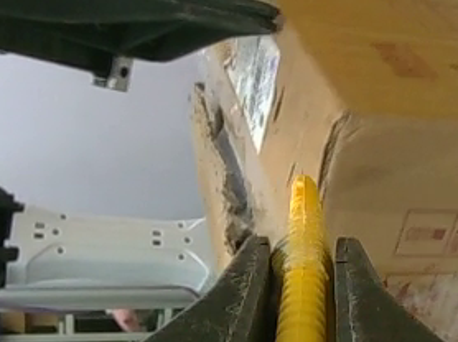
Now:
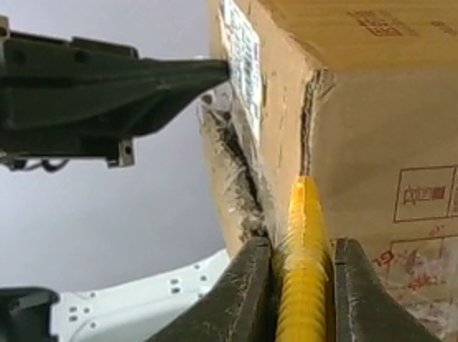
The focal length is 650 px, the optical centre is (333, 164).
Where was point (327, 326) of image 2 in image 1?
on the gripper
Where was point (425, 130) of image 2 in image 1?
[435, 175]
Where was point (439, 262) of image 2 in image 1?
[428, 295]
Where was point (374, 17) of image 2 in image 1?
[396, 51]
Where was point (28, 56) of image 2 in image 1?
moved
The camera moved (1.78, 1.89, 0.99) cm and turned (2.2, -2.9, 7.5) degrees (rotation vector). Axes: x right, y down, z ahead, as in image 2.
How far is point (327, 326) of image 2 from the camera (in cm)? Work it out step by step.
Same point in image 1: it moves with the camera, so can't triangulate
Estimated depth ~ 10.8 cm
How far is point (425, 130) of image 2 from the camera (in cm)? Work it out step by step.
Same point in image 1: (435, 175)
Lens distortion: small
Without the rotation = (435, 175) rotated by (-2.2, 2.9, -7.5) degrees = (471, 184)
Parallax in y = 184 - 130 = 54 px
Pixels from centre = 184 - 164 = 20 px
Depth = (focal length * move down - pixels from centre * move ahead) / parallax = (650 * 1.89 - 20 * 0.99) / 54 = (1228.5 - 19.8) / 54 = 1208.7 / 54 = 22.4 cm
